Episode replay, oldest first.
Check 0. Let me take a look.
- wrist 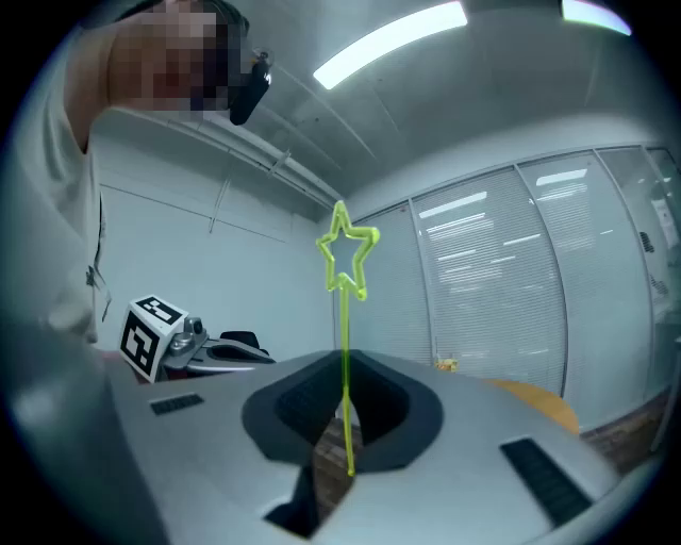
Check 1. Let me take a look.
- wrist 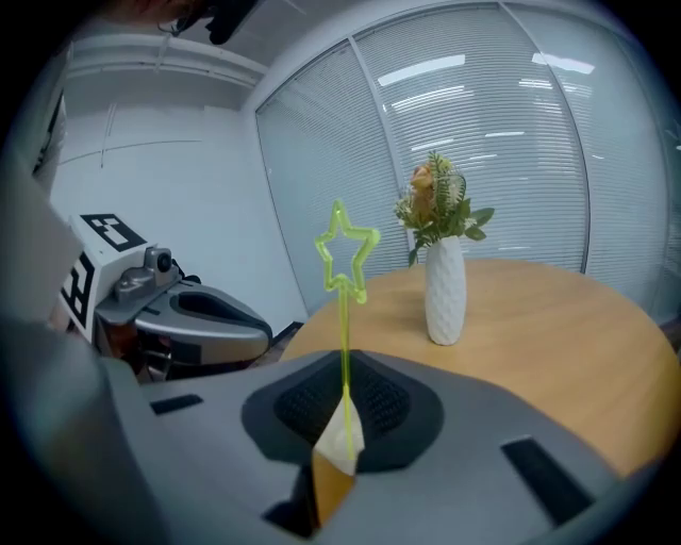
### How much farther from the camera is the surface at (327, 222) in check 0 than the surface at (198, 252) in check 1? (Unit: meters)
1.2

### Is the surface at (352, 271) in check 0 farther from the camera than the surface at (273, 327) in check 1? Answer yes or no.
yes

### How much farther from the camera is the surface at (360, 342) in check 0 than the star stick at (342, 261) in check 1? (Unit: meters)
0.4

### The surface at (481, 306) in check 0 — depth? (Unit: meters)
1.0

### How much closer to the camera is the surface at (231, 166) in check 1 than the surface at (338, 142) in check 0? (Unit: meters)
0.9

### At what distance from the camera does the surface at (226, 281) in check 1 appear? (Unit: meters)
1.2

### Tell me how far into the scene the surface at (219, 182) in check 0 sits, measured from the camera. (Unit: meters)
1.3

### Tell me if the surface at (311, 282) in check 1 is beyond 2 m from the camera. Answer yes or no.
no

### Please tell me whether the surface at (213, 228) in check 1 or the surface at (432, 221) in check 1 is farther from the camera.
surface at (213, 228) in check 1

